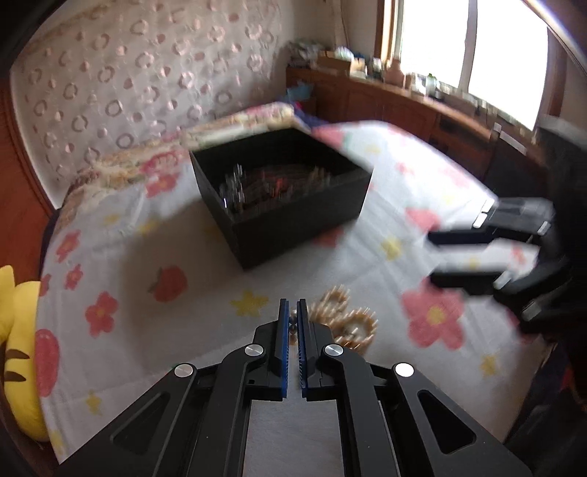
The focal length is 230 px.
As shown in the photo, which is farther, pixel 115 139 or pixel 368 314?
pixel 115 139

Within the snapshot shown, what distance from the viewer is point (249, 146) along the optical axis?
22.4 cm

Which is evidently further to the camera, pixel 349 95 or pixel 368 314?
pixel 349 95

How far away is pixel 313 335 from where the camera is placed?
89 mm

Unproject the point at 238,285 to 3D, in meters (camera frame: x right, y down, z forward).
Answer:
(-0.042, 0.028, 0.168)

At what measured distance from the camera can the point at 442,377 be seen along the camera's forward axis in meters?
0.119

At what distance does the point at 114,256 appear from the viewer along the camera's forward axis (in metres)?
0.181

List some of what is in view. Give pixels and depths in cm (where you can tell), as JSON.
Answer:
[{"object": "black box", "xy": [294, 228], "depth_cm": 17.0}, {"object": "yellow plush toy", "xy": [18, 330]}, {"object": "cluttered wooden cabinet", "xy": [404, 106], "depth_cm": 105.9}, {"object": "pearl necklace", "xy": [349, 323]}]

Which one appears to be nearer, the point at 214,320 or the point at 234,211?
the point at 214,320

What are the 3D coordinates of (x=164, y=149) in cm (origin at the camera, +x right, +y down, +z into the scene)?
(-64.9, -50.1, 92.1)

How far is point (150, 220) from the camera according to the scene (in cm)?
21.3

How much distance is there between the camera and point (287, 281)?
0.565 feet

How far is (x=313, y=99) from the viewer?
5.246 feet

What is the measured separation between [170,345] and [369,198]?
239 millimetres

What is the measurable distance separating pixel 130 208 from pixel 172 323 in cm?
17.7

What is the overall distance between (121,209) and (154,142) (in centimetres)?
109.8

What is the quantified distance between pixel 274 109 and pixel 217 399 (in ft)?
4.569

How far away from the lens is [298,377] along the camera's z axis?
4.99 inches
